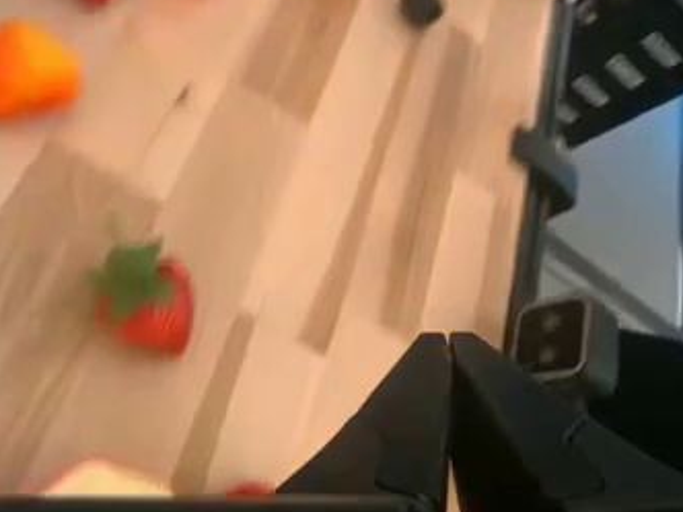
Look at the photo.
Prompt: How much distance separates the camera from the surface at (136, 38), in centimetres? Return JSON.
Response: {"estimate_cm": 27.7}

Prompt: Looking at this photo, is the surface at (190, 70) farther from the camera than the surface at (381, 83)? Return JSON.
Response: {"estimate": false}

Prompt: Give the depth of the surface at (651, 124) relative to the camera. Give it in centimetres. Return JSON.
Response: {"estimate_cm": 221.0}

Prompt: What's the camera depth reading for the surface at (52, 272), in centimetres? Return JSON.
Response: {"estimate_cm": 23.1}

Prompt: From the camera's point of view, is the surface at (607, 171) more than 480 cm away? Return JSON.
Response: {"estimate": false}

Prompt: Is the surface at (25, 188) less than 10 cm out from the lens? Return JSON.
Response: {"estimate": false}

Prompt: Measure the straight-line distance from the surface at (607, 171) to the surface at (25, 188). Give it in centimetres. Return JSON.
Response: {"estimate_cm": 196.5}

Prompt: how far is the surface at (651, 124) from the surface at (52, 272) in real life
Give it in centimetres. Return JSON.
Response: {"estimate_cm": 234.3}

